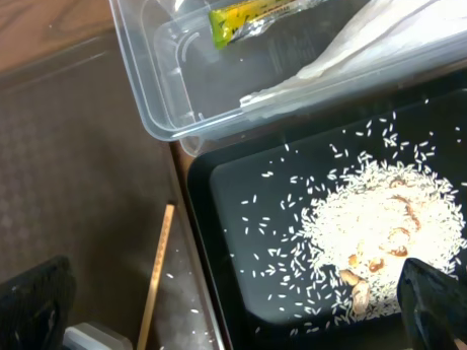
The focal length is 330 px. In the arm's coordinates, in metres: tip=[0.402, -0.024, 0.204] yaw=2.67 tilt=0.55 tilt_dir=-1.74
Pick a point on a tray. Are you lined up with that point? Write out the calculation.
Tray: pixel (436, 111)
Spot straight below the gripper: (273, 225)
Error right in the image ≈ 0.140 m
Error up in the image ≈ 0.100 m
Image right, in the arm's axes = (cos(yaw), sin(yaw)) = (cos(2.67), sin(2.67)) = (-0.891, 0.454)
Image up, in the arm's axes = (-sin(yaw), cos(yaw)) = (-0.454, -0.891)
Move = error right × image right + error up × image up = 0.140 × (-0.891, 0.454) + 0.100 × (-0.454, -0.891) = (-0.170, -0.026) m
Goal = tip + move = (0.402, -0.024) + (-0.170, -0.026) = (0.232, -0.050) m
Distance to move = √((-0.170)² + (-0.026)²) = 0.172 m
Lined up (within 0.02 m)? 0.172 ≥ 0.02, so no
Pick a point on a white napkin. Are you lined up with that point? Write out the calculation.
White napkin: pixel (413, 14)
Spot straight below the gripper: (273, 225)
Error right in the image ≈ 0.120 m
Error up in the image ≈ 0.179 m
Image right, in the arm's axes = (cos(yaw), sin(yaw)) = (cos(2.67), sin(2.67)) = (-0.891, 0.454)
Image up, in the arm's axes = (-sin(yaw), cos(yaw)) = (-0.454, -0.891)
Move = error right × image right + error up × image up = 0.120 × (-0.891, 0.454) + 0.179 × (-0.454, -0.891) = (-0.188, -0.105) m
Goal = tip + move = (0.402, -0.024) + (-0.188, -0.105) = (0.214, -0.129) m
Distance to move = √((-0.188)² + (-0.105)²) = 0.215 m
Lined up (within 0.02 m)? 0.215 ≥ 0.02, so no
